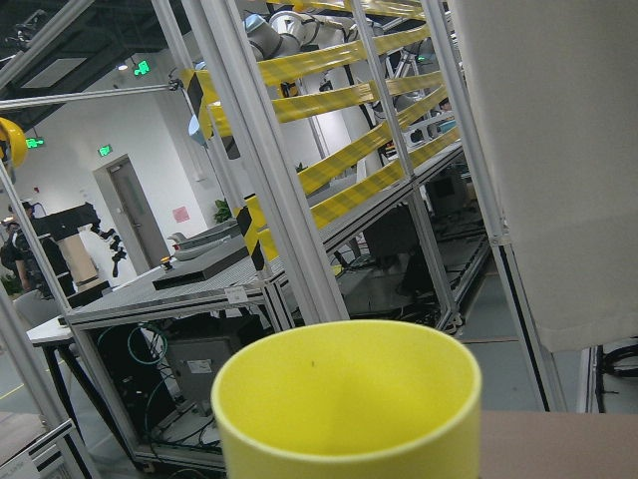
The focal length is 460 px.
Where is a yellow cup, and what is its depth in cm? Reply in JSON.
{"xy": [342, 399], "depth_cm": 16.4}
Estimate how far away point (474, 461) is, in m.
0.118
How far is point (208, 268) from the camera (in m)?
1.657
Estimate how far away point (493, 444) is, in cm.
35.9
